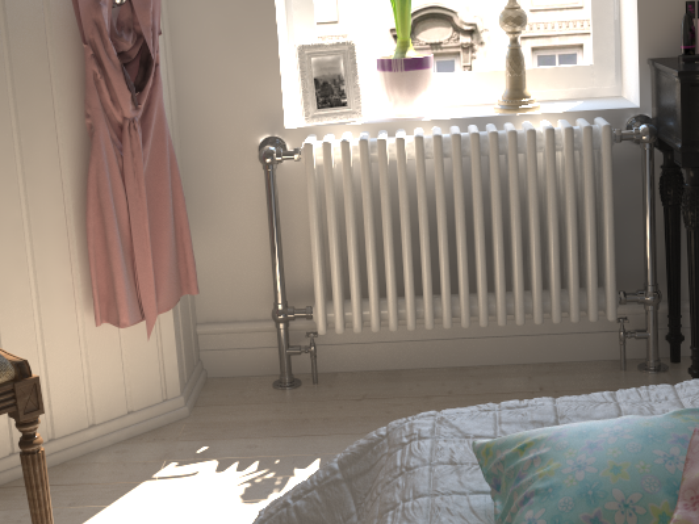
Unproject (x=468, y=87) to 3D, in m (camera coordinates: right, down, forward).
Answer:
(0.34, -0.50, 3.31)

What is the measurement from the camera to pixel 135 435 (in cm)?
293

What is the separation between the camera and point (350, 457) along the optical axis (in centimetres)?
165

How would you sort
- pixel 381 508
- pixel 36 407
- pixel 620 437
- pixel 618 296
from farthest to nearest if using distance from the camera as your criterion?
pixel 618 296, pixel 36 407, pixel 381 508, pixel 620 437

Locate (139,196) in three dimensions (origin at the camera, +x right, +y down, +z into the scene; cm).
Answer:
(-50, -16, 278)

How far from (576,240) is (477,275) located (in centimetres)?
27

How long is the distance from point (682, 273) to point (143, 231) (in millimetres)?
1453

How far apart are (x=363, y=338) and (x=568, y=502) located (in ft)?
7.07

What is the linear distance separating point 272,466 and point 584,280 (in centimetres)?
99

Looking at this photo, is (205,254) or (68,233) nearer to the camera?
(68,233)

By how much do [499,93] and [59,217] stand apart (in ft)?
4.37

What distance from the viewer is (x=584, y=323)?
126 inches

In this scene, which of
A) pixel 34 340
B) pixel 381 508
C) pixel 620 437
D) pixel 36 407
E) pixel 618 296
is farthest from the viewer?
pixel 618 296

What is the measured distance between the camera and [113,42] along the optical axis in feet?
8.89

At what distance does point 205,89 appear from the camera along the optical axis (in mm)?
3107

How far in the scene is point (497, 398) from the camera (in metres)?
3.01

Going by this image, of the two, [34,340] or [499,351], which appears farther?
[499,351]

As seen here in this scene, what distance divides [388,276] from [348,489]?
1.45 meters

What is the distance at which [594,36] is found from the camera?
3.26 m

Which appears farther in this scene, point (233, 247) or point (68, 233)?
point (233, 247)

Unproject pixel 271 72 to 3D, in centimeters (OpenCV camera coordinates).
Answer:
(-21, -51, 309)

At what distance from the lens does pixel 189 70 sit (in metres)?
3.10

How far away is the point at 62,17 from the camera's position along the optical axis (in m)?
2.64
